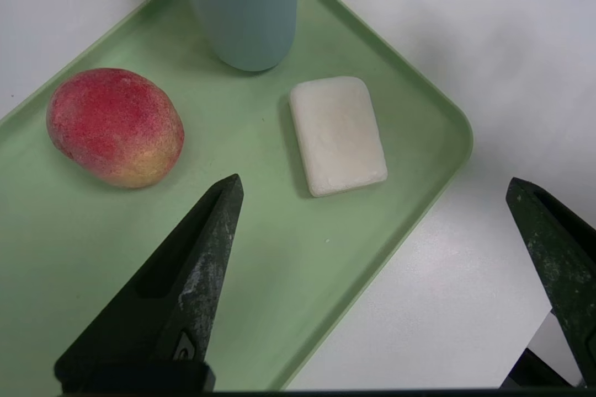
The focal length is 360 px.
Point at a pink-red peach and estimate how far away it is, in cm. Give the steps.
Location: (115, 127)
Edges: (86, 170), (147, 79)
Span in the image = √((147 - 86)² + (170 - 79)²) = 110 px
Physical span ≈ 6.5 cm
Depth = focal length · physical span / span in the image = 360 · 6.5 / 110 = 21.3 cm
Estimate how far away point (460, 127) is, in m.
0.307
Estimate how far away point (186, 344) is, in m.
0.077
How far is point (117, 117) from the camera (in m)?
0.199
